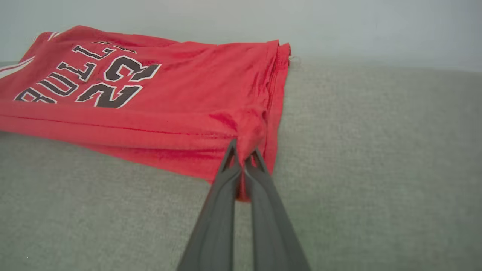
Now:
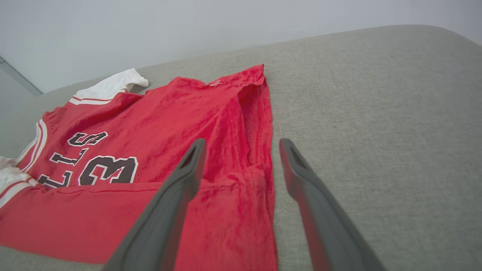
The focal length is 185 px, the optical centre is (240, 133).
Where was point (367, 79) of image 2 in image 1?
[430, 256]
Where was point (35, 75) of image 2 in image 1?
out of view
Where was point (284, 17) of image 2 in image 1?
[295, 15]
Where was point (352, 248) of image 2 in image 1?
on the gripper
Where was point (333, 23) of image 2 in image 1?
[362, 37]
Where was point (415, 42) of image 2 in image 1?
out of view
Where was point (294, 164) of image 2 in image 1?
on the gripper
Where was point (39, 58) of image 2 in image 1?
out of view
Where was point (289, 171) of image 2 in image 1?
on the gripper
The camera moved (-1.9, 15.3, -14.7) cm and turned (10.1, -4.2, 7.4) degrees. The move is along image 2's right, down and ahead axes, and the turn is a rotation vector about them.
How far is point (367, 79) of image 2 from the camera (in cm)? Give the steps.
In image 1: (430, 256)
Lens distortion: too large to triangulate
Depth ~ 23.7 cm
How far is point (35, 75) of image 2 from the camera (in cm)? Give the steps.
In image 1: out of view, so can't triangulate
Depth ~ 74.8 cm
